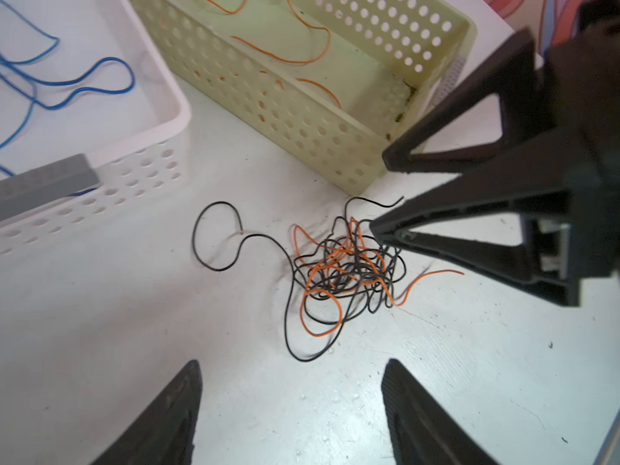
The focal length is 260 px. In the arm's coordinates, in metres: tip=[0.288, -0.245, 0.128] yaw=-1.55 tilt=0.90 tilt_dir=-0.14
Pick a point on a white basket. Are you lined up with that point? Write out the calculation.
White basket: pixel (20, 236)
Going straight down, the gripper lands at: (260, 364)
Offset right in the picture ~ -0.161 m
Offset up in the picture ~ 0.072 m
Picture right, in the arm's axes = (cos(yaw), sin(yaw)) = (cos(-1.55), sin(-1.55)) = (0.021, -1.000)
Picture up, in the arm's axes = (-sin(yaw), cos(yaw)) = (1.000, 0.021)
Move = offset right * picture right + offset up * picture up = -0.161 * (0.021, -1.000) + 0.072 * (1.000, 0.021) = (0.069, 0.163) m
Goal = tip + move = (0.288, -0.245) + (0.069, 0.163) = (0.357, -0.082) m
Length of the move = sqrt(0.069**2 + 0.163**2) = 0.177 m
Lined up (within 0.02 m)? 0.177 >= 0.02, so no
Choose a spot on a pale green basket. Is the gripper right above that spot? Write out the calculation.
Pale green basket: pixel (400, 42)
Going straight down, the gripper lands at: (260, 364)
Offset right in the picture ~ 0.151 m
Offset up in the picture ~ 0.327 m
Picture right, in the arm's axes = (cos(yaw), sin(yaw)) = (cos(-1.55), sin(-1.55)) = (0.021, -1.000)
Picture up, in the arm's axes = (-sin(yaw), cos(yaw)) = (1.000, 0.021)
Move = offset right * picture right + offset up * picture up = 0.151 * (0.021, -1.000) + 0.327 * (1.000, 0.021) = (0.330, -0.144) m
Goal = tip + move = (0.288, -0.245) + (0.330, -0.144) = (0.618, -0.389) m
Length of the move = sqrt(0.330**2 + (-0.144)**2) = 0.360 m
Lined up (within 0.02 m)? 0.360 >= 0.02, so no
